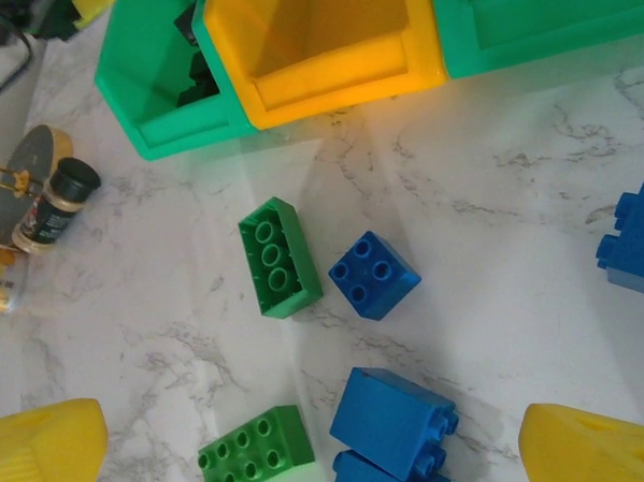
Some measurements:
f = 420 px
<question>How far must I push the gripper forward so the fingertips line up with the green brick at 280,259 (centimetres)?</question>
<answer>Approx. 14.6 centimeters</answer>
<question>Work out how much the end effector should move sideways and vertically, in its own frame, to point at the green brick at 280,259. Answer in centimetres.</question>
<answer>1.9 centimeters to the left, 2.6 centimeters down</answer>
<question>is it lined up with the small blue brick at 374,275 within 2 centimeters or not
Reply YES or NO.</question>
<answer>NO</answer>
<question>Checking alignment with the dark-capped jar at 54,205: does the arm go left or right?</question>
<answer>Left</answer>
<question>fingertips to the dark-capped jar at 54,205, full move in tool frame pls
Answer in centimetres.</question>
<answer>25.5 centimeters to the left, 5.0 centimeters down, 32.4 centimeters forward</answer>
